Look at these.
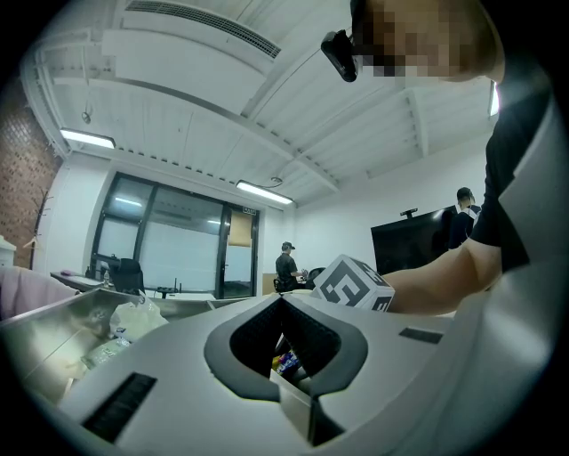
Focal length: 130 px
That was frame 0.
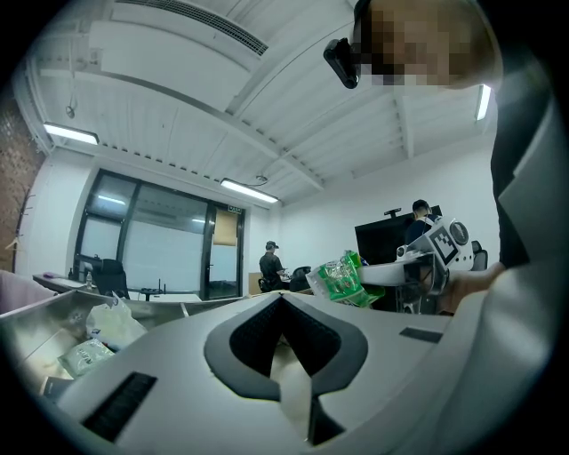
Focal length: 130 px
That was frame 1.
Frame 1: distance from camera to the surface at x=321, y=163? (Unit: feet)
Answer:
7.9
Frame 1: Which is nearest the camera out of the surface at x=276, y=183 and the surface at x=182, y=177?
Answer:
surface at x=182, y=177
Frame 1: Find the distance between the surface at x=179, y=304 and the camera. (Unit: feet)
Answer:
1.0
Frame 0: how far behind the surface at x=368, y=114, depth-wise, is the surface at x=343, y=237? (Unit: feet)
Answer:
4.4
